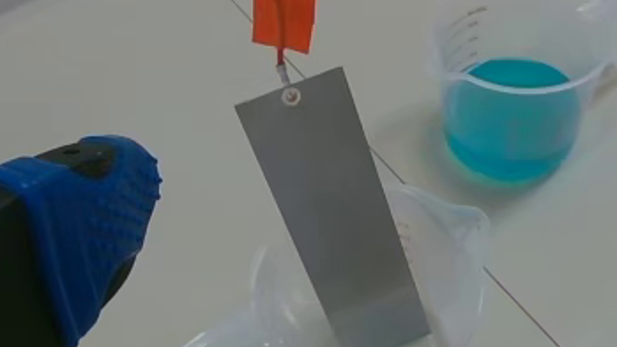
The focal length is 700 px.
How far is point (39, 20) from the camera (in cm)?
52.4
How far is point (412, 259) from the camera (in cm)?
31.6
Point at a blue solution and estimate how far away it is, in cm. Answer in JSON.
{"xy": [506, 135], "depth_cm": 36.2}
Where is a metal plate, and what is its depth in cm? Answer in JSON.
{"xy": [310, 140], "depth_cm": 27.7}
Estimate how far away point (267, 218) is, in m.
0.394
